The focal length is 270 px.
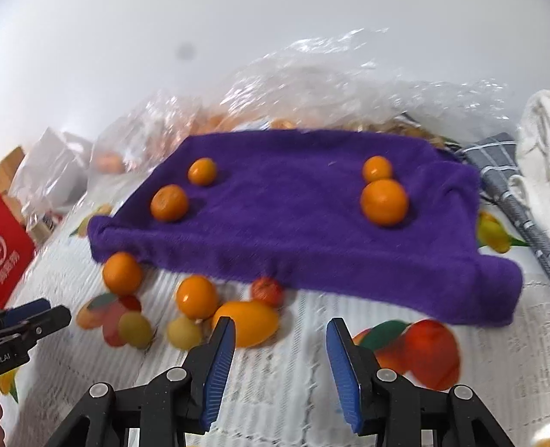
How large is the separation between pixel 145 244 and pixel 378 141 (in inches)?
11.08

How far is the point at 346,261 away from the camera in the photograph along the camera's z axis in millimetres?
168

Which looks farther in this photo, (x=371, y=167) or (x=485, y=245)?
(x=371, y=167)

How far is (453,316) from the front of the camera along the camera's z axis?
0.146 meters

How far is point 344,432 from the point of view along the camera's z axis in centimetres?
11.1

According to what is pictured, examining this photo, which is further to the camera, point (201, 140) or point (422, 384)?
point (201, 140)

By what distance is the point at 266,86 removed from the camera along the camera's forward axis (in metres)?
0.366

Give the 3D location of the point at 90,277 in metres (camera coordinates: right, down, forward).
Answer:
(-0.202, 0.052, 0.235)

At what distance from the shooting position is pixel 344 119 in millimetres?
320

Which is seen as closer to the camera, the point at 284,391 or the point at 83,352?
the point at 284,391

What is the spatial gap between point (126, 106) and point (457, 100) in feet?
1.937

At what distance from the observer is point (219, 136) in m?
0.356

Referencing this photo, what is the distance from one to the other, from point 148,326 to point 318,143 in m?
0.276

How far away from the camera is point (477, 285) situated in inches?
5.43

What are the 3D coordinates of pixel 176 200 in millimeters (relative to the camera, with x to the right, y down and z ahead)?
(-101, -25, 259)

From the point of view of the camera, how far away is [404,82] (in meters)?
0.276

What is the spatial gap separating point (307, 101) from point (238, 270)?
0.884ft

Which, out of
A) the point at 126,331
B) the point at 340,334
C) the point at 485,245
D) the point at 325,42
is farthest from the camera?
the point at 325,42

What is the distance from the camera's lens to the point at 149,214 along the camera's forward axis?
0.276 meters

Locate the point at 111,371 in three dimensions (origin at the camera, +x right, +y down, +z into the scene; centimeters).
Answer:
(-12.9, 11.0, 15.4)

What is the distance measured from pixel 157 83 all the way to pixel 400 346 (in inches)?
21.65

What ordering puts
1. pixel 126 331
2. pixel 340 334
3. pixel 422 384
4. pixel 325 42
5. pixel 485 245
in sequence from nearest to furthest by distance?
pixel 340 334
pixel 422 384
pixel 126 331
pixel 485 245
pixel 325 42

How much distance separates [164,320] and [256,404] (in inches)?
3.94
